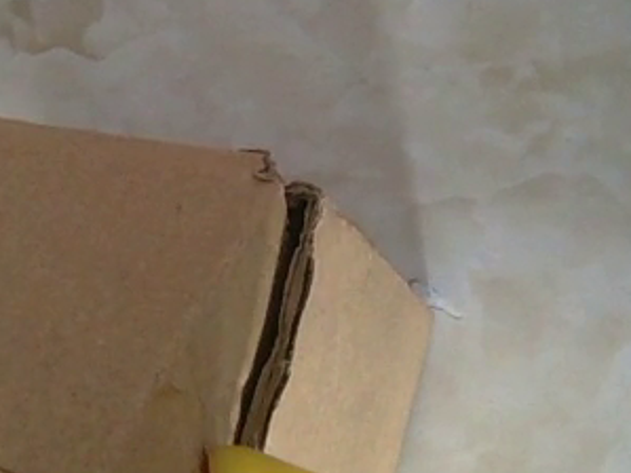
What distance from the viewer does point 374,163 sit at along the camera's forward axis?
25.5 cm

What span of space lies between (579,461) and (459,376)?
37mm

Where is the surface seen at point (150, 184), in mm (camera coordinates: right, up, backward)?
(-22, 7, -109)

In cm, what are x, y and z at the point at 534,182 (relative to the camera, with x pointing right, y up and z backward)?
(6.1, 1.6, -24.5)

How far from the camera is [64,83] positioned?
0.283m

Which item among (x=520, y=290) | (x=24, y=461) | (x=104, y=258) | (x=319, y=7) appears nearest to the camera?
(x=24, y=461)

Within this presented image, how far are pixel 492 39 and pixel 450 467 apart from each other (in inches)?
4.86

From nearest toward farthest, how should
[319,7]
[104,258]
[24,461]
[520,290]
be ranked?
[24,461], [104,258], [520,290], [319,7]

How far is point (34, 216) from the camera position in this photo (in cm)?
10.5

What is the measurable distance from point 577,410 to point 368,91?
0.107 meters

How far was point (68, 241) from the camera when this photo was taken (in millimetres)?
101

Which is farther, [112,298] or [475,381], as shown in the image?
[475,381]

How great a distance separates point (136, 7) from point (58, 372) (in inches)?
8.60

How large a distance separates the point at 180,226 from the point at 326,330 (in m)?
0.044

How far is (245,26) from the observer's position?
0.881 ft

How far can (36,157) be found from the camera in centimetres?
11.5

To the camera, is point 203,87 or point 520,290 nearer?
point 520,290

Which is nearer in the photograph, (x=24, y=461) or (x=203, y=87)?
(x=24, y=461)

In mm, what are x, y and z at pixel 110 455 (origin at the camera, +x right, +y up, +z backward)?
(-19, -20, -77)

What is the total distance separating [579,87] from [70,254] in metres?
0.184

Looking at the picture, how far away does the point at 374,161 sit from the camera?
255 millimetres

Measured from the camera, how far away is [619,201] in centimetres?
23.9

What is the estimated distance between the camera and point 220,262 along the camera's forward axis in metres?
0.097
